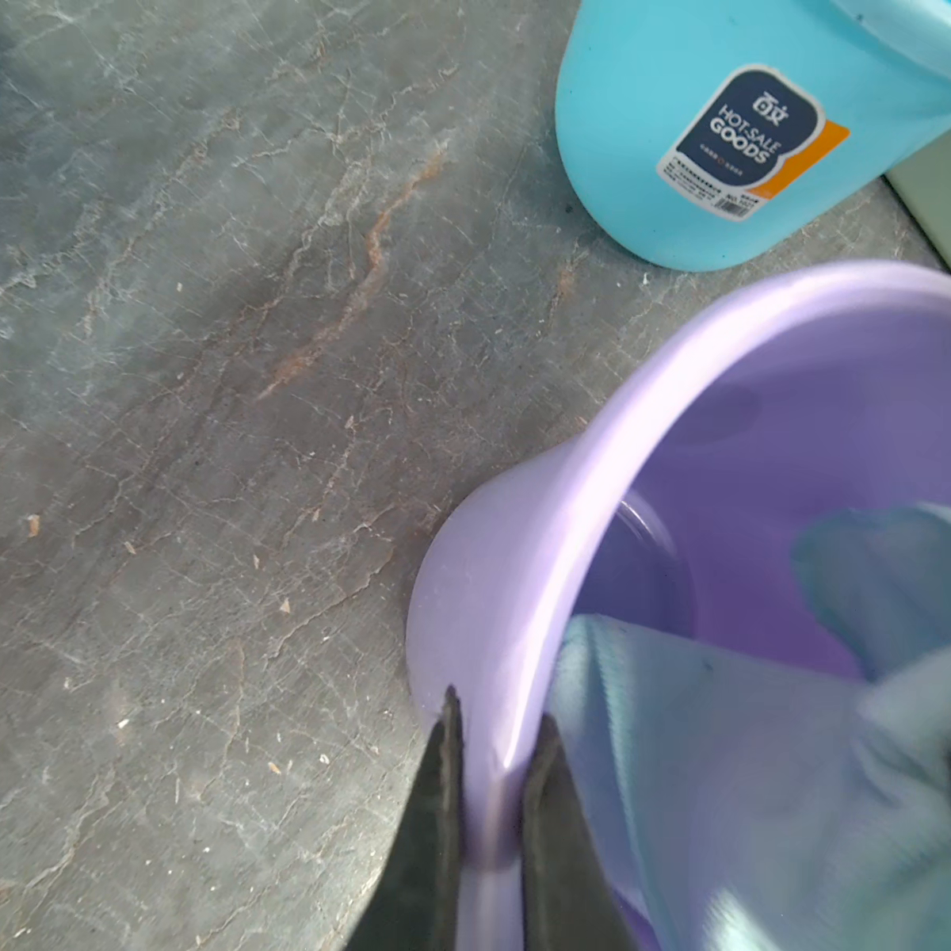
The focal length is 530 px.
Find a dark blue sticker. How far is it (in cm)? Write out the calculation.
Location: (762, 120)
Edge pixels: (713, 101), (784, 157)
Size in pixels = sqrt((784 - 713)^2 + (157 - 101)^2) = 90 px
True size: about 3.8 cm
Distance = focal length * true size / size in pixels = 530 * 3.8 / 90 = 22.4 cm
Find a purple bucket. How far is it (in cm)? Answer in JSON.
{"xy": [588, 529], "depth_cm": 8.5}
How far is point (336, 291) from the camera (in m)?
0.29
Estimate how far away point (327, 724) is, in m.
0.25
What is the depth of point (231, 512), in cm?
25.4
